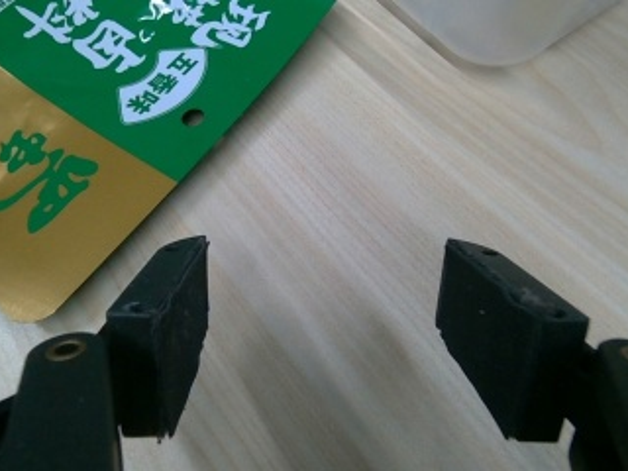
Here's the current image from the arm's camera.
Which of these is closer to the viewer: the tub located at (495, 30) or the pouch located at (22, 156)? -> The pouch.
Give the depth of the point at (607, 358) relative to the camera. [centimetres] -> Approx. 6.4 cm.
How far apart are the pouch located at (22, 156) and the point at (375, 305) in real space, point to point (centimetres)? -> Approx. 12.4 cm.
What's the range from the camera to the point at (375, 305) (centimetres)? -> Approx. 12.8 cm.
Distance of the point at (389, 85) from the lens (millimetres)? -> Approx. 163 mm.
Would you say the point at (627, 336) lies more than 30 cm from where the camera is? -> No.
